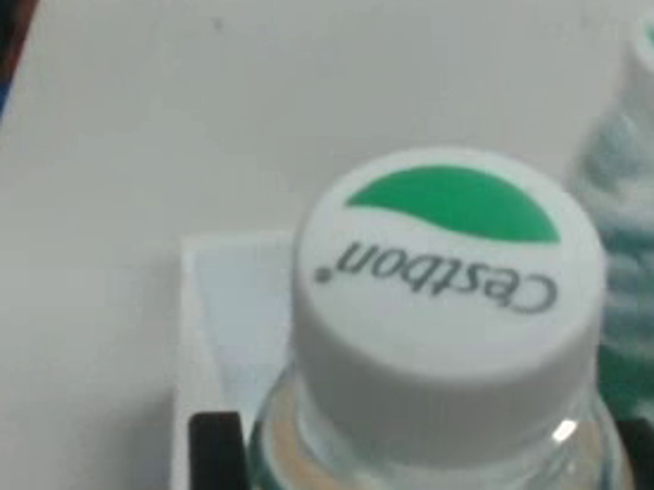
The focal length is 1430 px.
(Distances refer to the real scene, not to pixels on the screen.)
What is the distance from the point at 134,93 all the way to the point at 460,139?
142 mm

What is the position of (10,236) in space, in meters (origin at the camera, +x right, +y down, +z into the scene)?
(-0.128, -0.003, 0.572)

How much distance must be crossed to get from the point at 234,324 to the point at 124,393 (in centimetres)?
5.9

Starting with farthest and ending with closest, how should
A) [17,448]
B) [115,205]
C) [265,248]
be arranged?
[115,205]
[17,448]
[265,248]

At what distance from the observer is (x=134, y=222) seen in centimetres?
57.1

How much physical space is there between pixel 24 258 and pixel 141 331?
6.4 centimetres

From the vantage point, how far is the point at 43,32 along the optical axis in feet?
2.120

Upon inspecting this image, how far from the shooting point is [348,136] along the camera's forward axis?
58.8 centimetres

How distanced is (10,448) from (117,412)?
40 mm

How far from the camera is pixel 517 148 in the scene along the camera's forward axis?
57.5 cm

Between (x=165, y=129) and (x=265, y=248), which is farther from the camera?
(x=165, y=129)

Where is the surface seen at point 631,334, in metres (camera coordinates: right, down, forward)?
(0.080, 0.024, 0.394)

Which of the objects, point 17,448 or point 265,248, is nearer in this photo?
point 265,248

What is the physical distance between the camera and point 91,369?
52.8 centimetres

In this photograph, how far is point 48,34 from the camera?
0.645m

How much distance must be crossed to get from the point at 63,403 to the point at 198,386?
90mm

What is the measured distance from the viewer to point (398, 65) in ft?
1.999

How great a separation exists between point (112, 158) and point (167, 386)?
0.118 m

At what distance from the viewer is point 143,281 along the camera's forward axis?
1.810ft

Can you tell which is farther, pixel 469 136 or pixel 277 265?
pixel 469 136

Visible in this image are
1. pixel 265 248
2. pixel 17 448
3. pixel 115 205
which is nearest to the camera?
pixel 265 248

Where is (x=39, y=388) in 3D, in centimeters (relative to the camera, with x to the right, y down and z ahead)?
(-10.6, 5.4, 52.5)

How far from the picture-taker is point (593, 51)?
1.982ft
